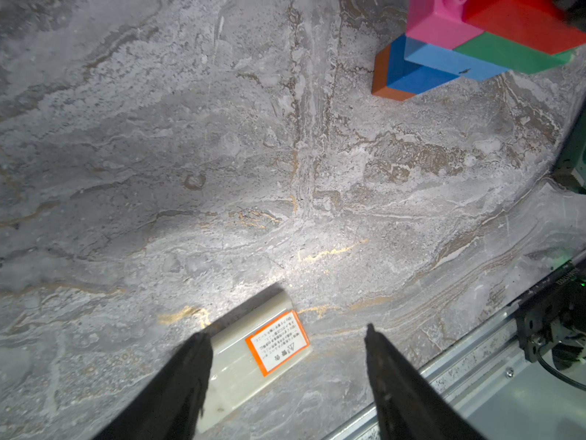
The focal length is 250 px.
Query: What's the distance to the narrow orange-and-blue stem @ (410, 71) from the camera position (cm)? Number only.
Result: 16.5
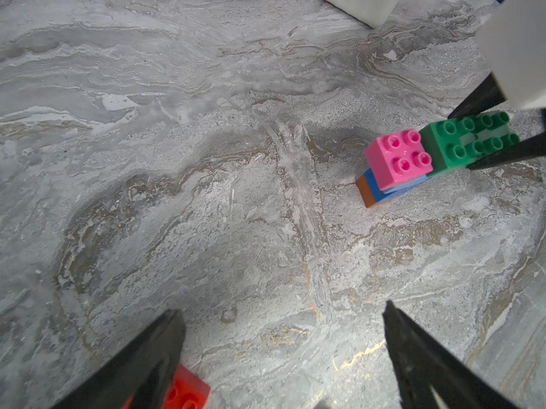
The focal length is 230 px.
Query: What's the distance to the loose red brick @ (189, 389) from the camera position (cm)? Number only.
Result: 17.1
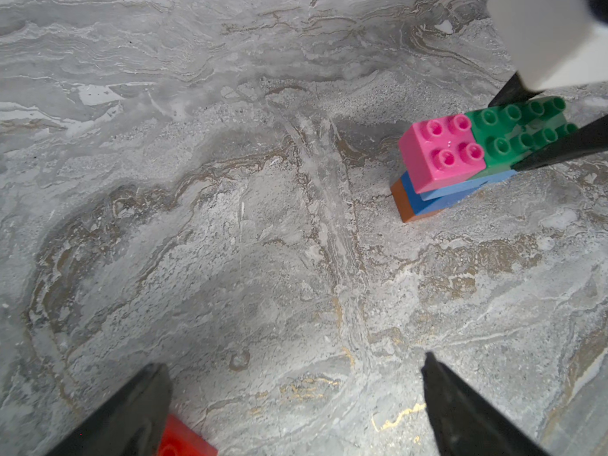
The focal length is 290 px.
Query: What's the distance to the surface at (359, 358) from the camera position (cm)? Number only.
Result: 20.9
